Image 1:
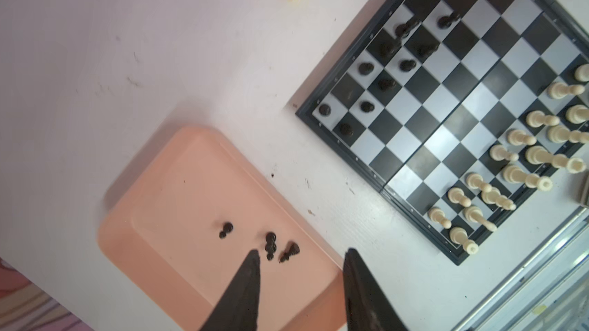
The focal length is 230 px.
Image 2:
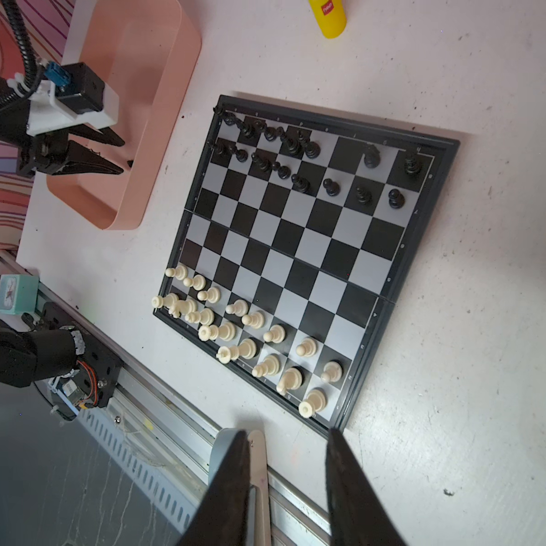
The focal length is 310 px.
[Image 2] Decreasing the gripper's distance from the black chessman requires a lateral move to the right.
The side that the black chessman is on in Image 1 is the right.
